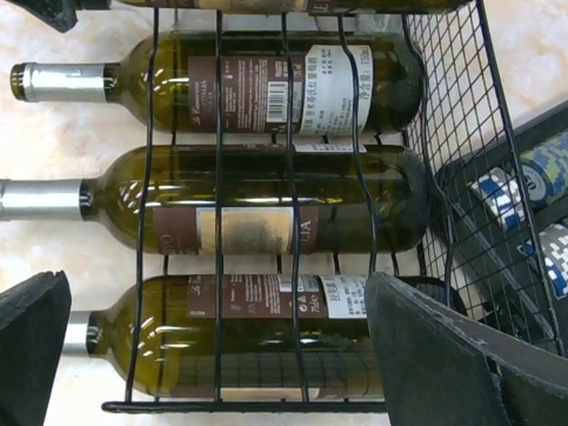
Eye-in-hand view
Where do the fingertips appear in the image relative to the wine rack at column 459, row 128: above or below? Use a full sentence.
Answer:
The fingertips appear below the wine rack at column 459, row 128 in the image.
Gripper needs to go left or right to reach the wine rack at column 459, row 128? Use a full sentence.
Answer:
The wine rack at column 459, row 128 lies to the gripper's right.
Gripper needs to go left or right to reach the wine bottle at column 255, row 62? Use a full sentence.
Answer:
The wine bottle at column 255, row 62 lies to the gripper's right.
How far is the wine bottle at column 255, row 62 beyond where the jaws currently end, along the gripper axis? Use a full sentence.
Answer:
The wine bottle at column 255, row 62 lies ahead of the gripper tips, along the gripper axis, by 21.8 centimetres.
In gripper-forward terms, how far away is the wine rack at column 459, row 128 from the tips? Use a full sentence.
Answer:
The fingertips would draw even with the wine rack at column 459, row 128 after a forward move of 24.2 centimetres.
